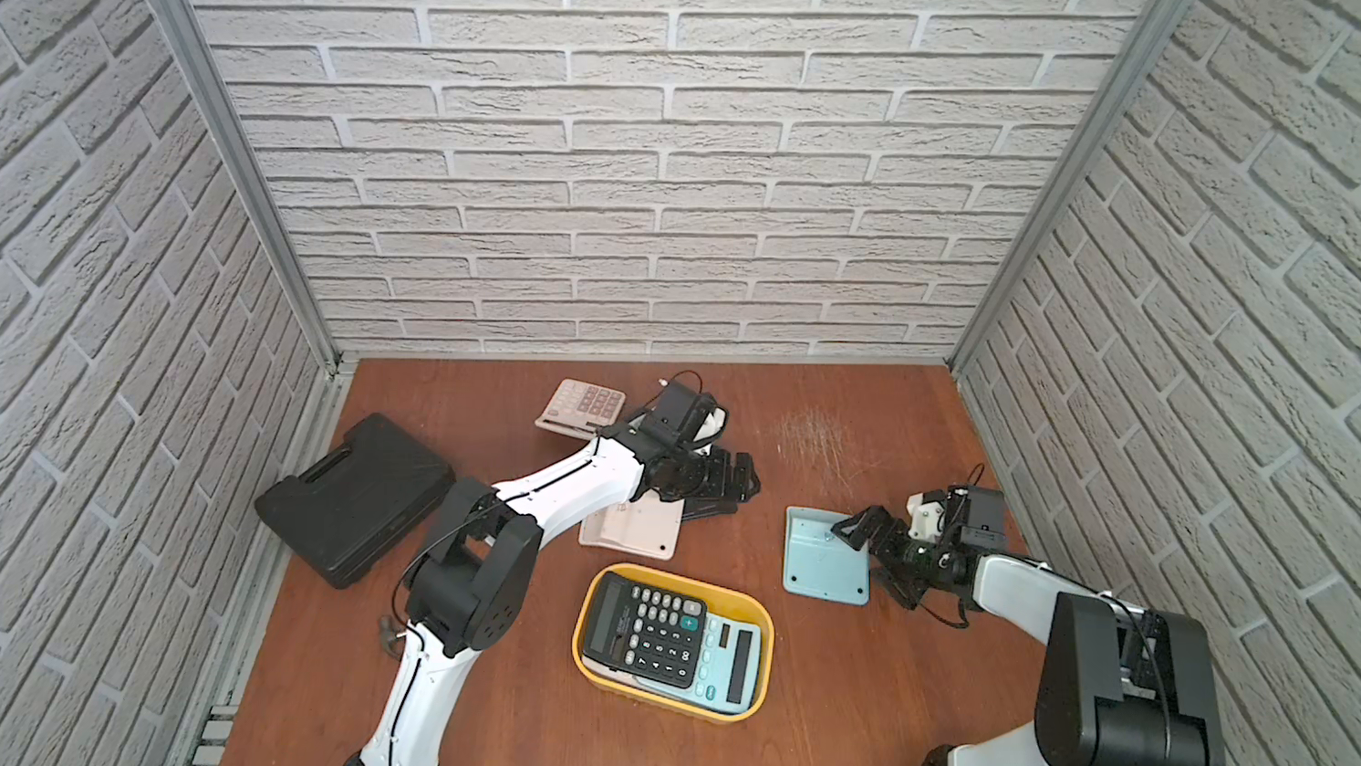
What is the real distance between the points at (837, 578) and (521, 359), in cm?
66.9
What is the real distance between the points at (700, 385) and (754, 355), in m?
0.49
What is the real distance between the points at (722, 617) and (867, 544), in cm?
21.2
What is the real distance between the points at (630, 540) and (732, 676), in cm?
23.3
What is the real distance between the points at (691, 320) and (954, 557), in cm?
63.6
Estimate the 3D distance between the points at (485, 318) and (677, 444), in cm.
56.6
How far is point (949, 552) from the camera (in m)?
0.72
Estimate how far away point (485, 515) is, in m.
0.60
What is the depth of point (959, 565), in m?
0.70
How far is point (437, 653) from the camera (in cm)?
58.0
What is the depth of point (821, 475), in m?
1.07
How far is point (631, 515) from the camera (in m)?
0.98
